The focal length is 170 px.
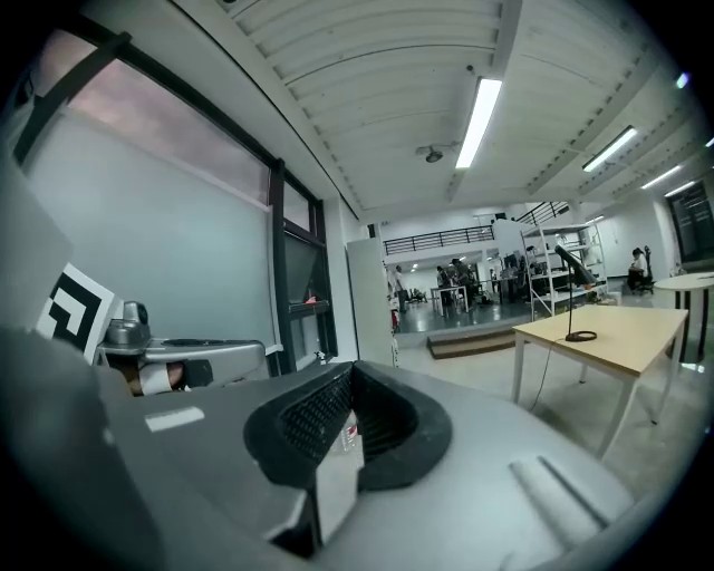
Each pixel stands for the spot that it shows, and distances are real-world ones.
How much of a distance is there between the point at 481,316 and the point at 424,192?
2.85 metres

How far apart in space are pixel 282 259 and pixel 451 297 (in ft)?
14.89

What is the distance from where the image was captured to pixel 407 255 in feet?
14.96

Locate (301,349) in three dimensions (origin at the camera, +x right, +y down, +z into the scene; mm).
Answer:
(-587, 749, 1717)

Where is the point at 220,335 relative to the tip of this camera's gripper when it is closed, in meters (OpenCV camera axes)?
(-0.802, 0.271, 0.717)

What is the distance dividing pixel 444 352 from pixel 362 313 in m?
1.46

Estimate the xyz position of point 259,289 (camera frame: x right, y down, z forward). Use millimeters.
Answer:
(-731, 63, 1179)

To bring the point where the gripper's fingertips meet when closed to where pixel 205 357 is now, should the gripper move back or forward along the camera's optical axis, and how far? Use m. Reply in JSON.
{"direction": "back", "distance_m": 0.021}

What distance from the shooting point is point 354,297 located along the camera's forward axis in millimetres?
2029

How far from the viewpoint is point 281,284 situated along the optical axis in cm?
127.0

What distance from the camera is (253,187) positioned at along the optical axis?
46.43 inches

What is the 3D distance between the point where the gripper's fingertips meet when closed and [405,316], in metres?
4.65

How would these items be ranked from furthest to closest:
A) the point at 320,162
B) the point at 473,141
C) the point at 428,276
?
the point at 428,276 > the point at 320,162 > the point at 473,141

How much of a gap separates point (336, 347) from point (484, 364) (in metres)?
1.98

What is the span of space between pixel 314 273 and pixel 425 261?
363.5cm

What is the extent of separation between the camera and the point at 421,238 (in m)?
4.64

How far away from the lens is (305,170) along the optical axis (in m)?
1.60

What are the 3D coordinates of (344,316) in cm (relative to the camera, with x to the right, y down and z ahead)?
(-14.3, 43.9, 207.2)

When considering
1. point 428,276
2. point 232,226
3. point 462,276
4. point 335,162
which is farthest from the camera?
point 428,276

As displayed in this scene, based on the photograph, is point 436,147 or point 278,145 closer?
point 278,145

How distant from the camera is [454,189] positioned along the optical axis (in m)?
2.42

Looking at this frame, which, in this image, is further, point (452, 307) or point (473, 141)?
point (452, 307)

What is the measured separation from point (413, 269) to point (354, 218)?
2479mm

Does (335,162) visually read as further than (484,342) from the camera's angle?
No

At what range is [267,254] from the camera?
129.4 cm

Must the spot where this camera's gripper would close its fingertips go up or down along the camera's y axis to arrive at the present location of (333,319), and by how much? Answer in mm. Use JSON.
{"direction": "down", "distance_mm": 435}

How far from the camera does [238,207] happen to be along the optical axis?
1.03m
